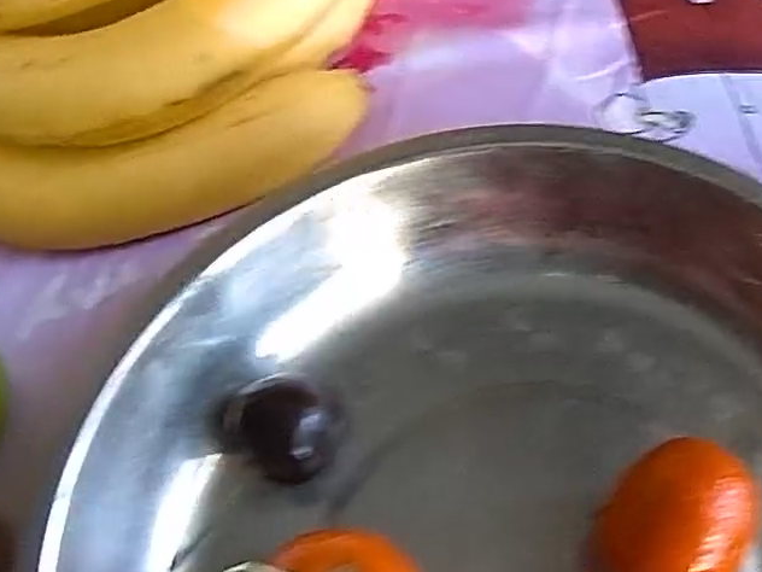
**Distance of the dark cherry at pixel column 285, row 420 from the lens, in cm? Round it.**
Approximately 18 centimetres

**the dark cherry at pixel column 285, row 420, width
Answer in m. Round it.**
Approximately 0.03 metres

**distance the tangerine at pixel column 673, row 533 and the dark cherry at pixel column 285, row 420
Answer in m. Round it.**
Approximately 0.09 metres

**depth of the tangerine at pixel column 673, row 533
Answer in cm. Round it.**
Approximately 13 centimetres

